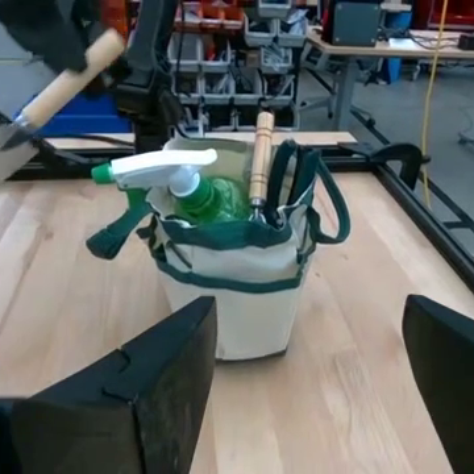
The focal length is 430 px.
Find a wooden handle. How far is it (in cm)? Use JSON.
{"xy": [108, 48], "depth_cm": 33.8}
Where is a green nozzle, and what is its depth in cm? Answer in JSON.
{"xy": [102, 171], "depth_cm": 32.2}
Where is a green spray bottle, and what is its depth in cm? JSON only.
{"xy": [210, 196], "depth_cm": 37.7}
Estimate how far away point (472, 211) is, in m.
2.414
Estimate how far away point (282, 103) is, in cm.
227.0
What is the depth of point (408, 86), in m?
4.646
